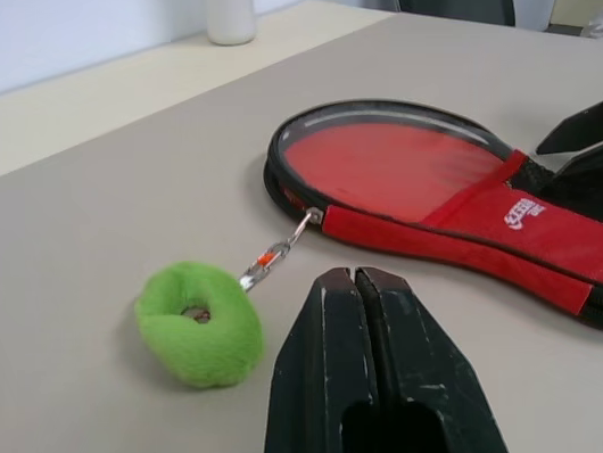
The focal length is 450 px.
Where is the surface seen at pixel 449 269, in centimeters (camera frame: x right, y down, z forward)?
(8.6, 2.5, 25.5)

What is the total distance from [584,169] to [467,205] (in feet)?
0.253

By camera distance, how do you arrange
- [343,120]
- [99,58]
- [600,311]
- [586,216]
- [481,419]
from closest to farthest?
[481,419]
[600,311]
[586,216]
[343,120]
[99,58]

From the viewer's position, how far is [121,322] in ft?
0.757

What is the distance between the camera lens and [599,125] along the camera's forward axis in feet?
1.039

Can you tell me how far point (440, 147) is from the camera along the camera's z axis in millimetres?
345

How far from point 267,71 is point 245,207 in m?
0.307

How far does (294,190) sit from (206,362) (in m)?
0.126

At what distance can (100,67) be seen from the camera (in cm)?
61.6

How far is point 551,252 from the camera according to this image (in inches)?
9.17

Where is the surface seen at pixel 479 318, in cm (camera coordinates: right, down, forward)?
(9.1, 4.7, 22.4)

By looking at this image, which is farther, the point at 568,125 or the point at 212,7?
the point at 212,7

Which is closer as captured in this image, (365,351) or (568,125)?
(365,351)

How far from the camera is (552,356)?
0.670ft

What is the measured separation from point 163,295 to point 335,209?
10.5 centimetres

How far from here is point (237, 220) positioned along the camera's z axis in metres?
0.302

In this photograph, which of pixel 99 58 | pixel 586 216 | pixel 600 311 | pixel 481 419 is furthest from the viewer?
pixel 99 58

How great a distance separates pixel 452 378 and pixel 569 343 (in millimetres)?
187

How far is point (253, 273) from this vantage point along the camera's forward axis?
255 mm

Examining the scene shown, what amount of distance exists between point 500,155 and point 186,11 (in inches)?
20.11

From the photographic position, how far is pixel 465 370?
6.3 cm

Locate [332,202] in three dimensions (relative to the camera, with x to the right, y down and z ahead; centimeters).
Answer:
(1.8, -1.4, 26.2)

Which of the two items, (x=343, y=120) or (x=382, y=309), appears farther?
(x=343, y=120)
